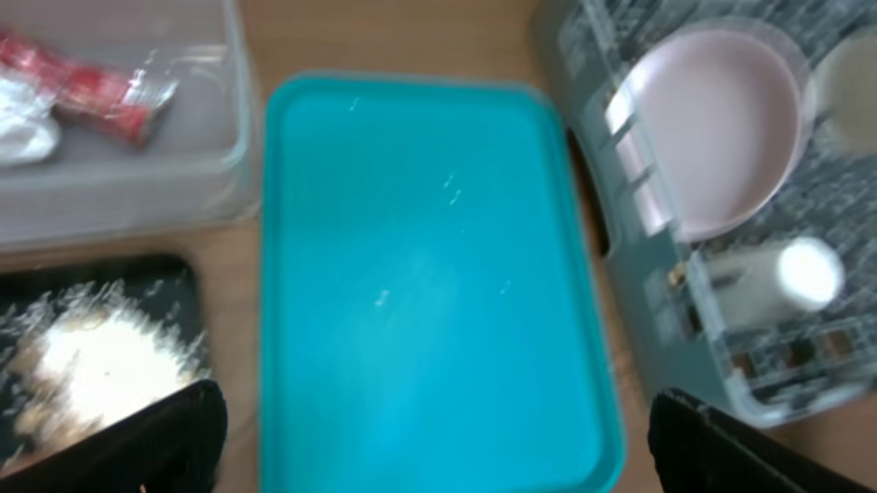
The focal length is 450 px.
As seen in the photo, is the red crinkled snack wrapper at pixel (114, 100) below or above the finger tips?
Above.

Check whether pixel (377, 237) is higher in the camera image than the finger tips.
Yes.

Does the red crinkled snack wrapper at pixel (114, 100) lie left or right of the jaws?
Left.

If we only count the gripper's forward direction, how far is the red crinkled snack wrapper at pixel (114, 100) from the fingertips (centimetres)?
32.7 centimetres.

